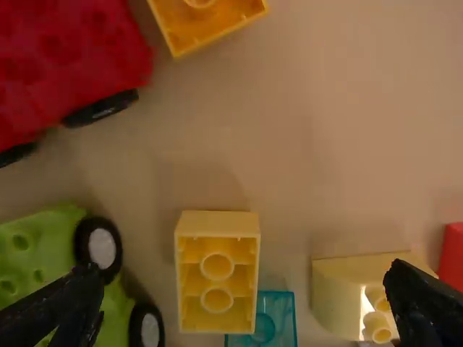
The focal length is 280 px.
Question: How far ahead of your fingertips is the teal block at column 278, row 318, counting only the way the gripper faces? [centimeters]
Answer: approx. 2 centimeters

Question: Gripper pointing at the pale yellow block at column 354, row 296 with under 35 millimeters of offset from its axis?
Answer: no

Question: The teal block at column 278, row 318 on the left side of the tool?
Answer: no

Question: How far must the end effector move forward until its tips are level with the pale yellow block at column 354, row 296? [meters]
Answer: approx. 0.02 meters

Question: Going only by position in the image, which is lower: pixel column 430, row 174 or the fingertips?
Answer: the fingertips

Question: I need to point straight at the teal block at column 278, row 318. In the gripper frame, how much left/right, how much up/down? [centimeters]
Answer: 2 centimeters right, 4 centimeters down

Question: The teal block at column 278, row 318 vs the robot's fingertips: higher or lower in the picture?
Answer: lower

